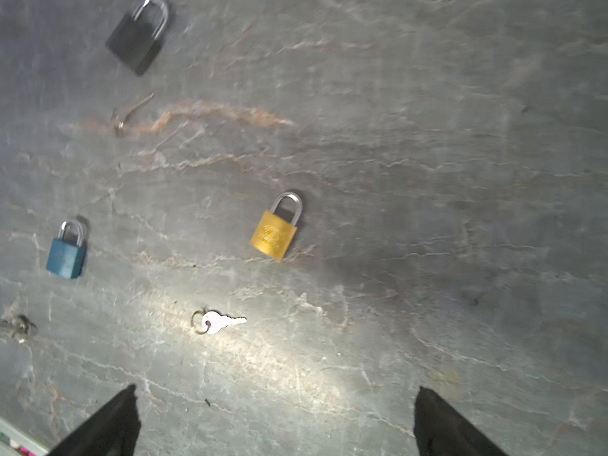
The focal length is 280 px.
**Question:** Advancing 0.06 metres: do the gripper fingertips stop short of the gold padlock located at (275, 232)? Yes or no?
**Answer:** yes

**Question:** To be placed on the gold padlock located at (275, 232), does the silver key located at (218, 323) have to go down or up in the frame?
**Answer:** up

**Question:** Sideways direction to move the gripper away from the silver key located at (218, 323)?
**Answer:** right

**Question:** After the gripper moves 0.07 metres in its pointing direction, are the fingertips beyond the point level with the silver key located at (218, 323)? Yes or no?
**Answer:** no

